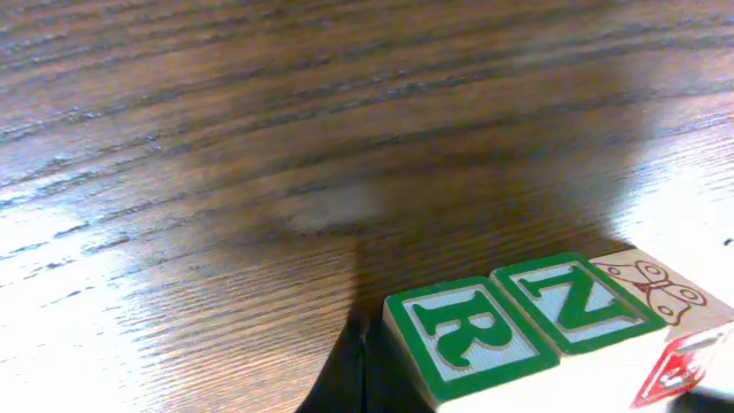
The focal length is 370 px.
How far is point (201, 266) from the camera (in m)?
0.074
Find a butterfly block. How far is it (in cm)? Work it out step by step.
Pixel: (696, 316)
Edges: (654, 258), (692, 387)
Size in pixels = √((692 − 654)² + (387 − 258)²) = 134 px
True size ≈ 3.7 cm
Distance from the camera = focal length × true size / size in pixels = 370 × 3.7 / 134 = 10.2 cm
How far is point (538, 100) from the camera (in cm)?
7.9
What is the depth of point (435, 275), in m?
0.096
